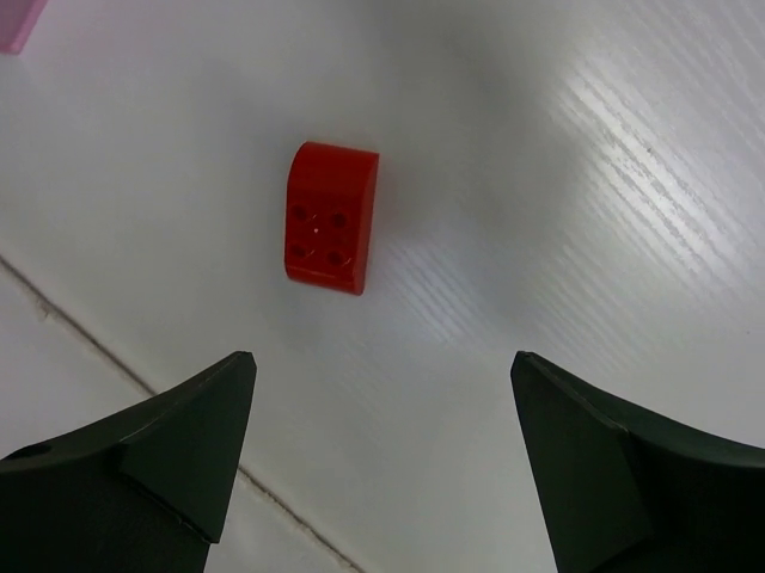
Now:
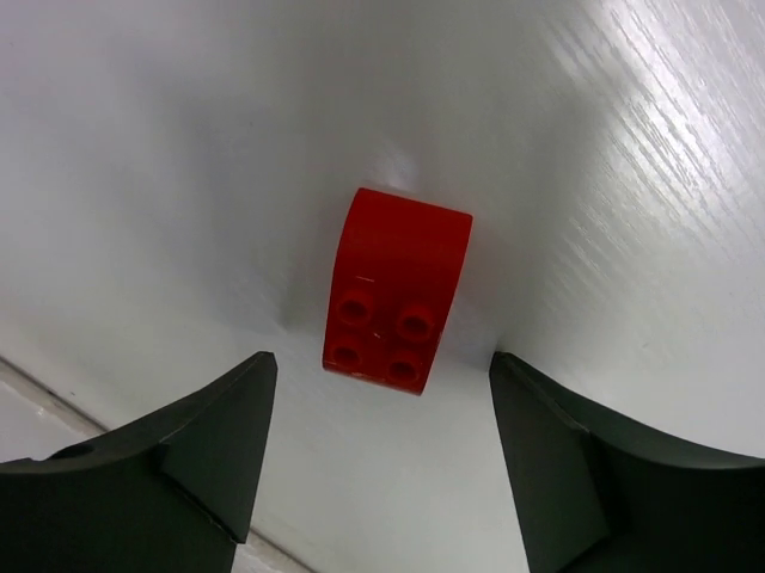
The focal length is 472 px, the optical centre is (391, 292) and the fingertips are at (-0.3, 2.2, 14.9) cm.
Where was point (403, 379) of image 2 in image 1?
[336, 264]
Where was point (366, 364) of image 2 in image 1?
[311, 258]
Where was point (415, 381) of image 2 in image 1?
[344, 266]
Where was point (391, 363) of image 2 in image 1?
[326, 253]
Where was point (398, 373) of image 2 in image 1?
[333, 261]
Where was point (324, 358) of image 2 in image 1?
[286, 263]
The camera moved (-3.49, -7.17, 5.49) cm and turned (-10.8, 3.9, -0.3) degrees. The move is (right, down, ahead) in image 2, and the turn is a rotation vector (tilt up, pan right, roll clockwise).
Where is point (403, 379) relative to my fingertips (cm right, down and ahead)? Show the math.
Same point in image 1: (336, 264)
Lens distortion: small
Corrected for the turn = (336, 264) rotated by (10.8, -3.9, 0.3) degrees = (301, 171)
Parallax in y = 171 - 379 = -208 px
Pixels from centre = 171 - 292 = -121 px
Depth = (focal length * move down - pixels from centre * move ahead) / parallax = (472 * (-7.17) - (-121) * 5.49) / (-208) = (-3384.24 - (-664.29)) / (-208) = -2719.95 / (-208) = 13.1 cm
Right of the camera = (x - centre x) * depth / focal length = (403 - 391) * 13.1 / 472 = 0.3 cm
Down from the camera = (y - centre y) * depth / focal length = (379 - 292) * 13.1 / 472 = 2.4 cm
From the fingertips = (right, down, depth) - fingertips = (0.3, 2.4, 13.1) - (-0.3, 2.2, 14.9) = (0.6, 0.2, -1.8) cm
Between the fingers? maybe
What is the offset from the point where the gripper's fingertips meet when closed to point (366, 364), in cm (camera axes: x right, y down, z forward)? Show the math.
Same point in image 1: (311, 258)
Lens distortion: small
Corrected for the turn = (311, 258) rotated by (10.8, -3.9, 0.3) degrees = (275, 164)
Parallax in y = 164 - 364 = -200 px
Pixels from centre = 164 - 292 = -128 px
Depth = (focal length * move down - pixels from centre * move ahead) / parallax = (472 * (-7.17) - (-128) * 5.49) / (-200) = (-3384.24 - (-702.72)) / (-200) = -2681.52 / (-200) = 13.4 cm
Right of the camera = (x - centre x) * depth / focal length = (366 - 391) * 13.4 / 472 = -0.7 cm
Down from the camera = (y - centre y) * depth / focal length = (364 - 292) * 13.4 / 472 = 2.0 cm
From the fingertips = (right, down, depth) - fingertips = (-0.7, 2.0, 13.4) - (-0.3, 2.2, 14.9) = (-0.4, -0.2, -1.5) cm
Between the fingers? maybe
